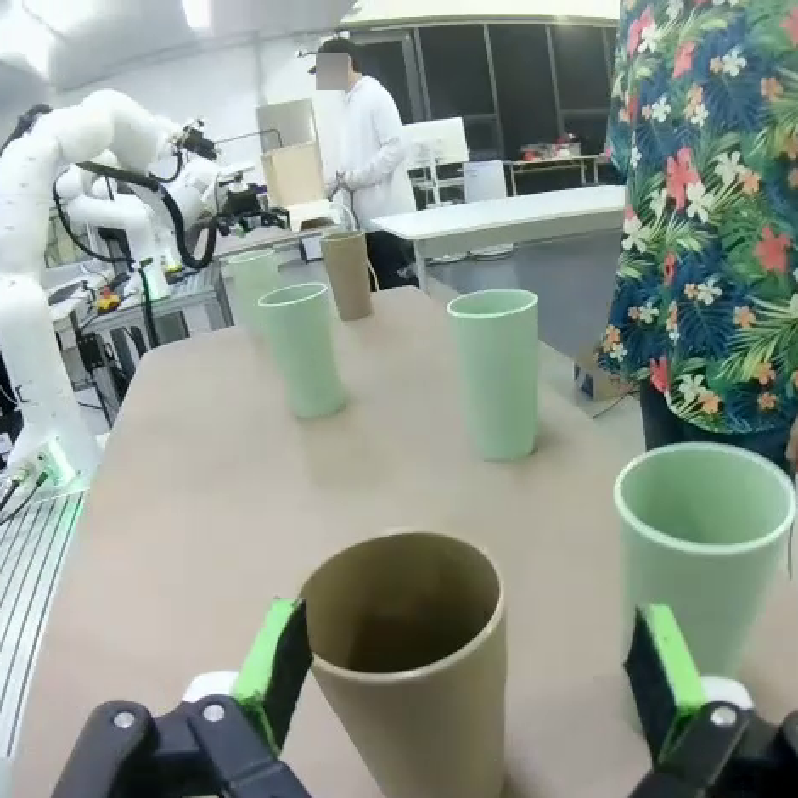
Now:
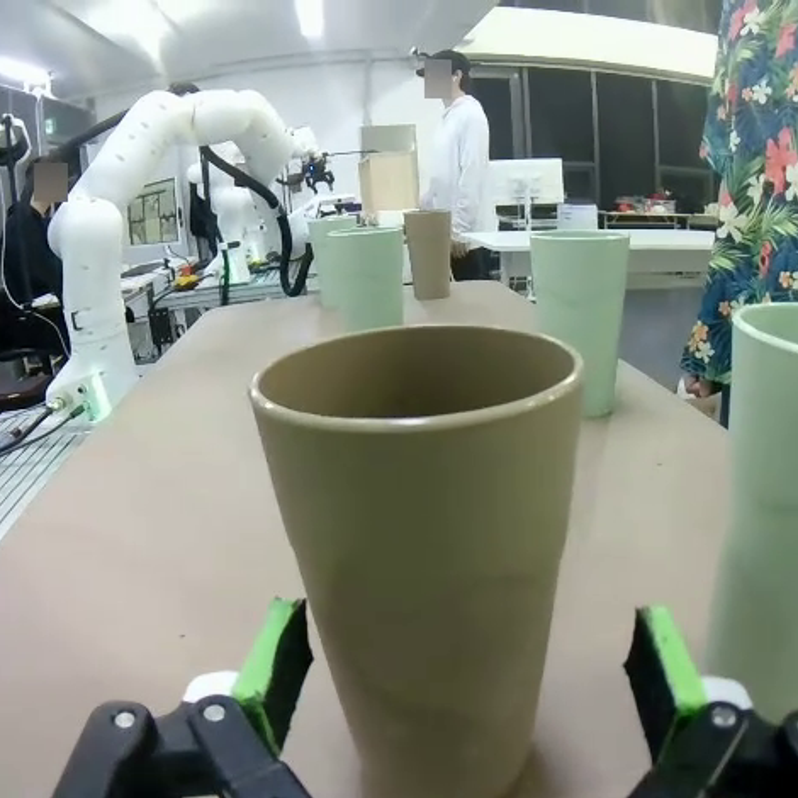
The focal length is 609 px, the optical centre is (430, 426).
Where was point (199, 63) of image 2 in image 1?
[91, 67]
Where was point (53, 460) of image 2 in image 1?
[30, 531]
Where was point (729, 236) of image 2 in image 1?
[634, 247]
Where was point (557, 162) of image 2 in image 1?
[458, 121]
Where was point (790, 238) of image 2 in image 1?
[693, 252]
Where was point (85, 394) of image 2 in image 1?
[46, 460]
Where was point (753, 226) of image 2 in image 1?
[656, 237]
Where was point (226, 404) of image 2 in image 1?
[195, 480]
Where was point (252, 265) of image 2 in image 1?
[168, 273]
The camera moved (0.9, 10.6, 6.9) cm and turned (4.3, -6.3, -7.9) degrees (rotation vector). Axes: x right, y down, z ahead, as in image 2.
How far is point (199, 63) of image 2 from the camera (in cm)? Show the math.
Match in image 1: (91, 67)
Lens distortion: too large to triangulate
Estimated depth ≈ 455.8 cm
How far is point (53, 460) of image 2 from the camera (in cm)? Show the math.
Match in image 1: (30, 531)
Lens distortion: too large to triangulate
Estimated depth ≈ 87.2 cm
